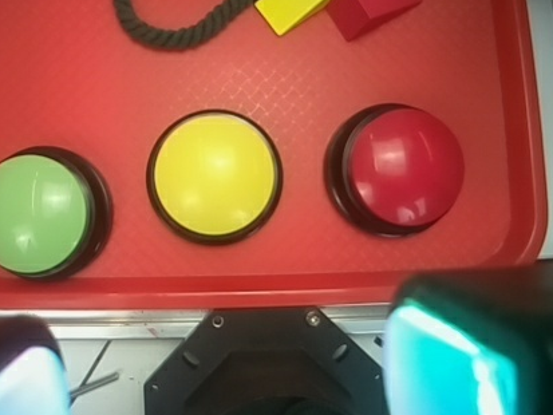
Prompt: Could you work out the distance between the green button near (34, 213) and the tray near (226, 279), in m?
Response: 0.127 m

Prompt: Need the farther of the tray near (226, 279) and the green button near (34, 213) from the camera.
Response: The tray

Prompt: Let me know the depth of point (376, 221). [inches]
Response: 11.1 in

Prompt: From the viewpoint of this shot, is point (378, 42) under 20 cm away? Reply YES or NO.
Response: NO

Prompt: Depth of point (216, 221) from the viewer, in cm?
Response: 26.4 cm

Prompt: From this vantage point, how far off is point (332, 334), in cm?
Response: 28.4 cm

